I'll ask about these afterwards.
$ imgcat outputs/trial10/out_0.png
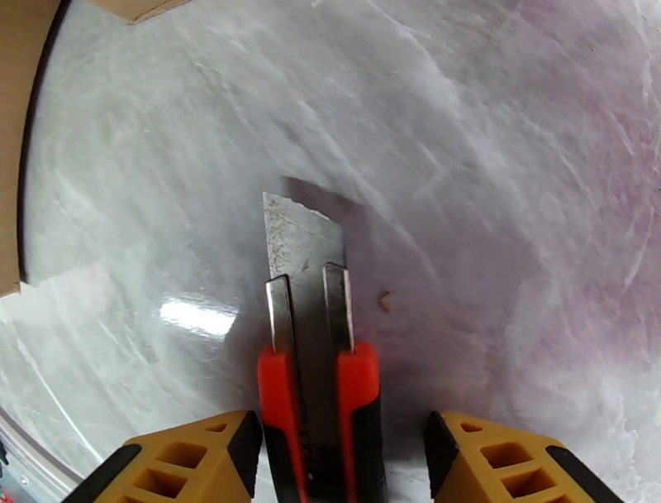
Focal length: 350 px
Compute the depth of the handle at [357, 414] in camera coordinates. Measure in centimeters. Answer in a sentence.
The estimated depth of the handle at [357, 414] from the camera is 7.3 cm.

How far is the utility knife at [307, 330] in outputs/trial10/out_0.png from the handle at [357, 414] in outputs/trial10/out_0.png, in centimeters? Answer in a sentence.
The 3D distance between the utility knife at [307, 330] in outputs/trial10/out_0.png and the handle at [357, 414] in outputs/trial10/out_0.png comes to 2.3 cm.

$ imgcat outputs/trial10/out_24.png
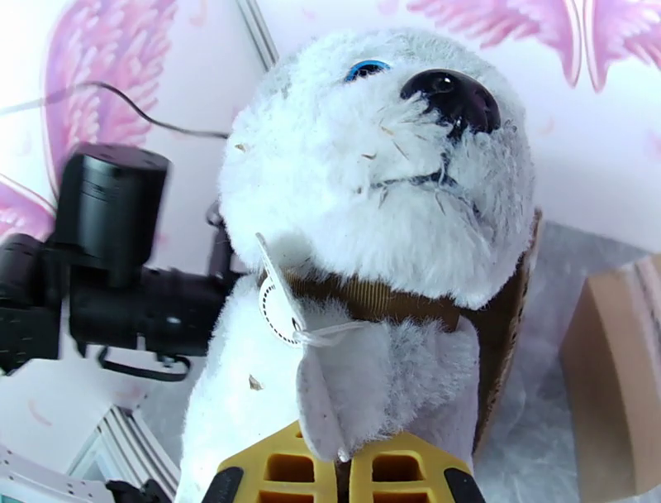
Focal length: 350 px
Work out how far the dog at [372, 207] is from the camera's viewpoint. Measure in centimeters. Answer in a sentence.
The dog at [372, 207] appears at a camera distance of 8.3 cm.

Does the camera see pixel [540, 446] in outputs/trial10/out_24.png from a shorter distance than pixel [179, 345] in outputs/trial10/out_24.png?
No.

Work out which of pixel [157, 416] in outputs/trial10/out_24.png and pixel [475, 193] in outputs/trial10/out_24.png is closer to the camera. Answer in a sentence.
Measured from the camera, the closer of pixel [157, 416] in outputs/trial10/out_24.png and pixel [475, 193] in outputs/trial10/out_24.png is pixel [475, 193] in outputs/trial10/out_24.png.

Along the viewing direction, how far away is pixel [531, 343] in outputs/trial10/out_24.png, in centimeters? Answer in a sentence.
The distance from the camera to pixel [531, 343] in outputs/trial10/out_24.png is 41.9 cm.

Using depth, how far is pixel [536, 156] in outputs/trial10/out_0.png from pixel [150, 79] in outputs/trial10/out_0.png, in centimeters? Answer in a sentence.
The Euclidean distance from pixel [536, 156] in outputs/trial10/out_0.png to pixel [150, 79] in outputs/trial10/out_0.png measures 10.6 cm.

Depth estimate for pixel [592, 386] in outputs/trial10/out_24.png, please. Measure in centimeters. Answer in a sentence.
The depth of pixel [592, 386] in outputs/trial10/out_24.png is 26.5 cm.

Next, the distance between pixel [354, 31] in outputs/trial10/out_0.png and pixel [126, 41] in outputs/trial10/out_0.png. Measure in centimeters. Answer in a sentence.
Pixel [354, 31] in outputs/trial10/out_0.png and pixel [126, 41] in outputs/trial10/out_0.png sit about 7.1 cm from each other.

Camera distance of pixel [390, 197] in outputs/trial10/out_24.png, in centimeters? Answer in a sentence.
Pixel [390, 197] in outputs/trial10/out_24.png has a depth from the camera of 8.2 cm.

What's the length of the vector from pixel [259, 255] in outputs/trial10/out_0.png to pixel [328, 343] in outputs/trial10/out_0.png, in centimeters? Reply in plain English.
Straight-line distance, pixel [259, 255] in outputs/trial10/out_0.png to pixel [328, 343] in outputs/trial10/out_0.png: 2.7 cm.

